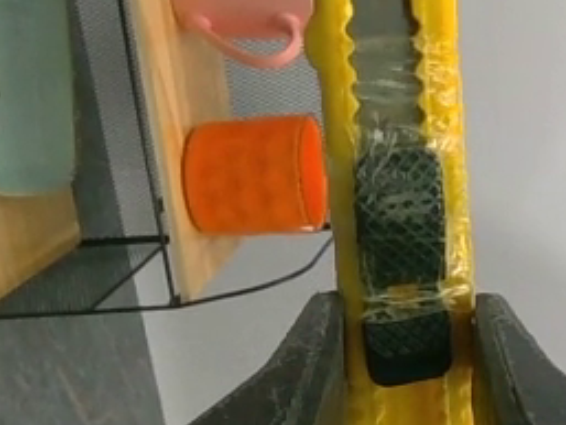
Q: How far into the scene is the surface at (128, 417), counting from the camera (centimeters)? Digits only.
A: 90.2
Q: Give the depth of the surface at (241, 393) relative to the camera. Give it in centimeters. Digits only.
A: 9.9
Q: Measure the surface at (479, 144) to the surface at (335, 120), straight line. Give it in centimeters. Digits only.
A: 72.4
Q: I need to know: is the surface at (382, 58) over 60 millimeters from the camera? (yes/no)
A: yes
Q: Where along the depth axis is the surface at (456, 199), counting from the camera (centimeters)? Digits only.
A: 13.9
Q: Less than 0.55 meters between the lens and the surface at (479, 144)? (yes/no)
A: no
